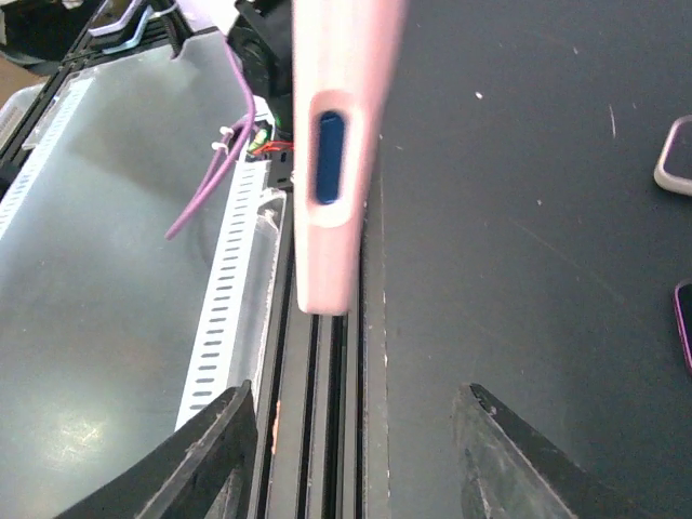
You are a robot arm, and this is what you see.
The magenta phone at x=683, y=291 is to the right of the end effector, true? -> yes
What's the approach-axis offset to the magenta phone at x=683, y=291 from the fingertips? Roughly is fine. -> Around 7in to go.
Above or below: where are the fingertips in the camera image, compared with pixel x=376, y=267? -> The fingertips appear below pixel x=376, y=267 in the camera image.
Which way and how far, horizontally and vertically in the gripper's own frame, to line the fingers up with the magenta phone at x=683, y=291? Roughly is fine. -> You'd move 9in right and 3in down.
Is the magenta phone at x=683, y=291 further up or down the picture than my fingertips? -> The magenta phone at x=683, y=291 is further up in the picture.
